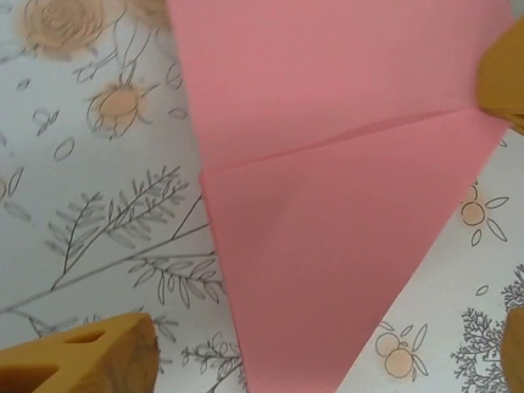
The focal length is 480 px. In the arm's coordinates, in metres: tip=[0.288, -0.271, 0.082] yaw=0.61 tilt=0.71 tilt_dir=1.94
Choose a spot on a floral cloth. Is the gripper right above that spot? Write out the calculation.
Floral cloth: at (71, 223)
Spot straight below the gripper: (300, 317)
Error right in the picture ≈ -0.072 m
Error up in the picture ≈ 0.030 m
Picture right, in the arm's axes = (cos(yaw), sin(yaw)) = (cos(0.61), sin(0.61)) = (0.820, 0.573)
Picture up, in the arm's axes = (-sin(yaw), cos(yaw)) = (-0.573, 0.820)
Move = error right * picture right + error up * picture up = -0.072 * (0.820, 0.573) + 0.030 * (-0.573, 0.820) = (-0.076, -0.017) m
Goal = tip + move = (0.288, -0.271) + (-0.076, -0.017) = (0.212, -0.288) m
Length of the move = sqrt((-0.076)^2 + (-0.017)^2) = 0.078 m
Lined up (within 0.02 m)? 0.078 >= 0.02, so no
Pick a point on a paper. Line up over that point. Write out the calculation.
Paper: at (339, 3)
Spot straight below the gripper: (300, 317)
Error right in the picture ≈ 0.008 m
Error up in the picture ≈ 0.083 m
Picture right, in the arm's axes = (cos(yaw), sin(yaw)) = (cos(0.61), sin(0.61)) = (0.820, 0.573)
Picture up, in the arm's axes = (-sin(yaw), cos(yaw)) = (-0.573, 0.820)
Move = error right * picture right + error up * picture up = 0.008 * (0.820, 0.573) + 0.083 * (-0.573, 0.820) = (-0.041, 0.073) m
Goal = tip + move = (0.288, -0.271) + (-0.041, 0.073) = (0.247, -0.198) m
Length of the move = sqrt((-0.041)^2 + 0.073^2) = 0.084 m
Lined up to begin with (within 0.02 m)? 0.084 >= 0.02, so no
